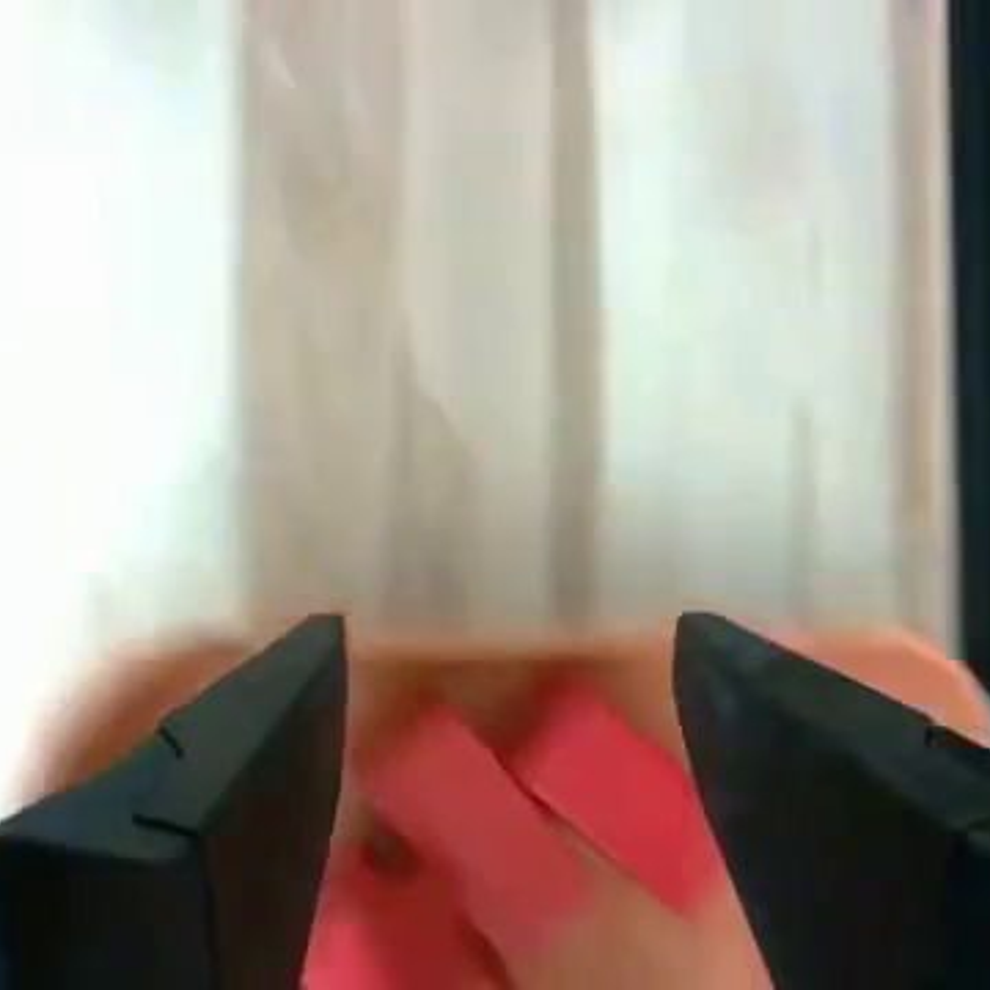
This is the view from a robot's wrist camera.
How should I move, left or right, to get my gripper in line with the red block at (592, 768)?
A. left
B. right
B.
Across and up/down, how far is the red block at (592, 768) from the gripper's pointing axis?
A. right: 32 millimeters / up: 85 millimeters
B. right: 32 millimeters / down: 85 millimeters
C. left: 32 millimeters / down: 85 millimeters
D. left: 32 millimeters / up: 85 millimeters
B.
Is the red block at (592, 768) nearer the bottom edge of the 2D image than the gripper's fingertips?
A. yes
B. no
A.
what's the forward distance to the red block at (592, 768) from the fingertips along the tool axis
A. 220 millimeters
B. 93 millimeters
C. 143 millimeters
B.
